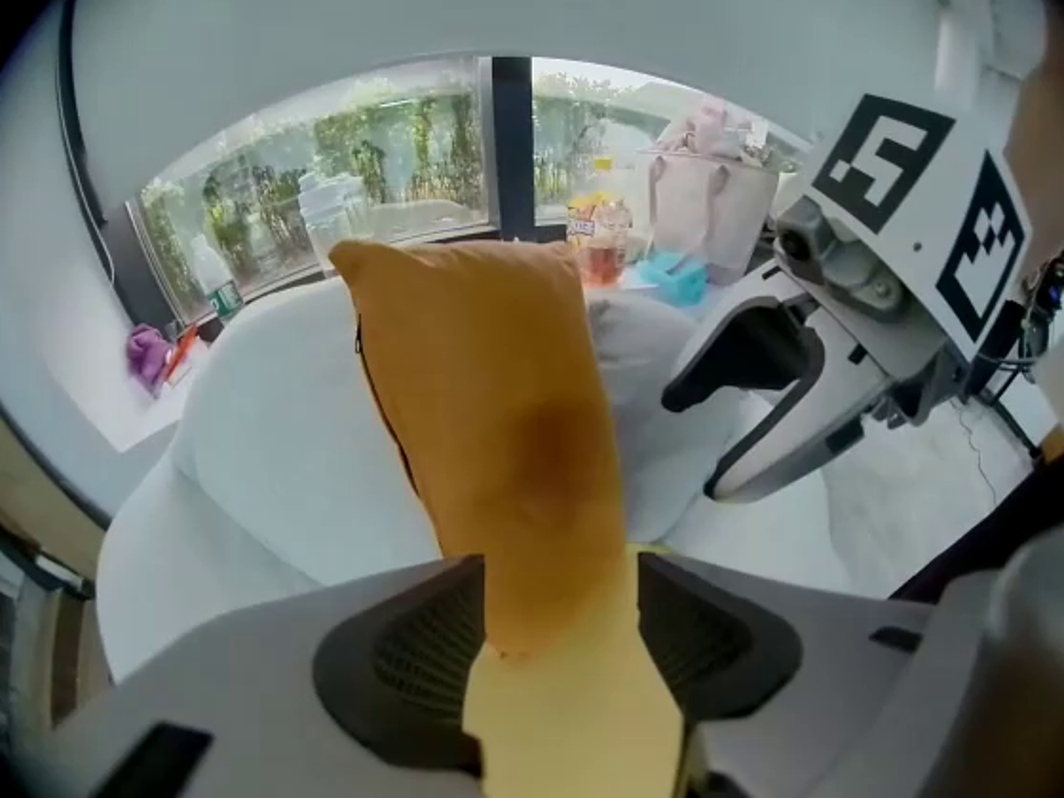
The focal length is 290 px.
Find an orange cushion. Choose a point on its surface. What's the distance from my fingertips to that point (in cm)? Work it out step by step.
Where the fingertips would meet: at (584, 549), depth: about 11.0 cm
Orange cushion: at (477, 354), depth: about 18.0 cm
Ahead = object depth - fingertip depth = 18.0 - 11.0 = 7.0 cm
Right of the fingertips: about -6.4 cm
Down from the fingertips: about -9.5 cm
Total distance = sqrt(ahead^2 + right^2 + down^2) = sqrt(7.0^2 + (-6.4)^2 + (-9.5)^2) = 13.4 cm
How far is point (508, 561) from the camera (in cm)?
20.8
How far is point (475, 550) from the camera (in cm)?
19.7
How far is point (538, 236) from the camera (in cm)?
60.1
